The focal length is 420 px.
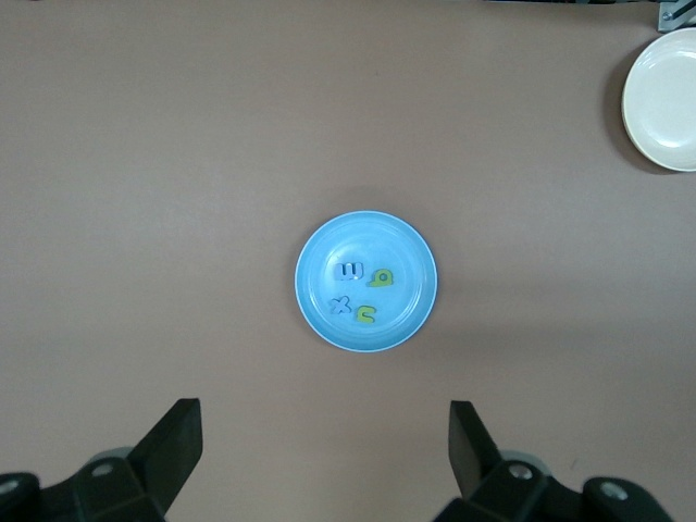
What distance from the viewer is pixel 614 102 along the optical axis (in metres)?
0.618

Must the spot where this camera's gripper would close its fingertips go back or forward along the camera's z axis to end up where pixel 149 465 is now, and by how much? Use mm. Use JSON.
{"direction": "back", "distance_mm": 49}

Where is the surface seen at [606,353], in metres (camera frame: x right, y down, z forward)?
(0.387, 0.134, 0.635)

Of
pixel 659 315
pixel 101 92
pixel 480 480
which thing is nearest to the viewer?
pixel 480 480

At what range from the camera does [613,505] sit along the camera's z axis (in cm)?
9.1

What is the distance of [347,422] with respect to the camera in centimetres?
62.8

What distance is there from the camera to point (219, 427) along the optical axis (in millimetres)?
624

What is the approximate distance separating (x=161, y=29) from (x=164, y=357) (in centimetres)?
47.0

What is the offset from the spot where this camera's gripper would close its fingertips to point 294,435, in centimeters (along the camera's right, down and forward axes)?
(-7.5, 19.1, 46.3)

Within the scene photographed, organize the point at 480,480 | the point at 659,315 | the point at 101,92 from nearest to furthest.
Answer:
1. the point at 480,480
2. the point at 101,92
3. the point at 659,315

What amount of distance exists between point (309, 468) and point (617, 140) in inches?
26.41

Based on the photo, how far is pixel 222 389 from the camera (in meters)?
0.621

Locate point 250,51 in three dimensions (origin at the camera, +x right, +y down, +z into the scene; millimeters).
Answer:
(-144, -305, 598)

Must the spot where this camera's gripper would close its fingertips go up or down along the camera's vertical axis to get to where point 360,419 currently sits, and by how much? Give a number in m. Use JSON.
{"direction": "down", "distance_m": 0.167}

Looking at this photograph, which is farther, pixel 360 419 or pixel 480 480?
pixel 360 419

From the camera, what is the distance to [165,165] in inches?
23.70

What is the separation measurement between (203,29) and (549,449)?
0.803m

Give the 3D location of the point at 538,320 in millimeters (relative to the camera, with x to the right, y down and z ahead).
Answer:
(281, 82, 629)

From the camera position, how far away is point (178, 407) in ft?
0.467

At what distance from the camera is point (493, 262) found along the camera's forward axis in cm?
62.3

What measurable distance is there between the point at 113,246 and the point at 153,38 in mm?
301

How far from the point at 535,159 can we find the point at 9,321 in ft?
2.634

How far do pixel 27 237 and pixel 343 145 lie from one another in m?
0.473

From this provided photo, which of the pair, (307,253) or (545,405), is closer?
(307,253)

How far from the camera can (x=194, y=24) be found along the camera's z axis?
594 millimetres

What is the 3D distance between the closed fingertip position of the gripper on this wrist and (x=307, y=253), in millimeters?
441
